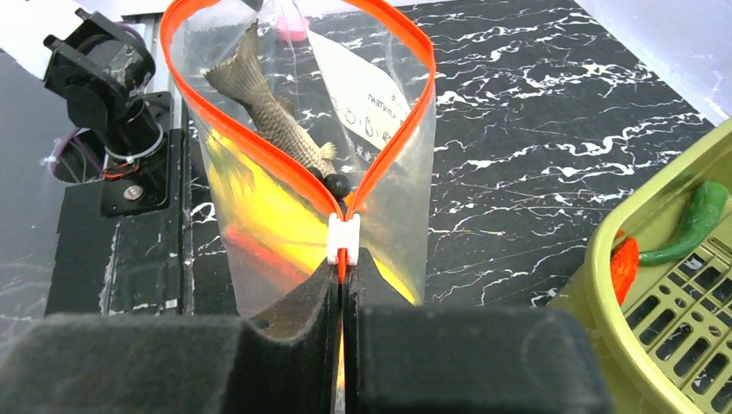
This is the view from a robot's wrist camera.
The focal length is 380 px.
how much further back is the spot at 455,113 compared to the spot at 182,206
about 93 mm

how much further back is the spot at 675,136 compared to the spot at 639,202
about 278 mm

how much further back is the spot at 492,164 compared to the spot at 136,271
about 93 mm

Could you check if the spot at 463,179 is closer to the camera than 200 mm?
no

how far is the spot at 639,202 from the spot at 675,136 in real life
about 388 mm

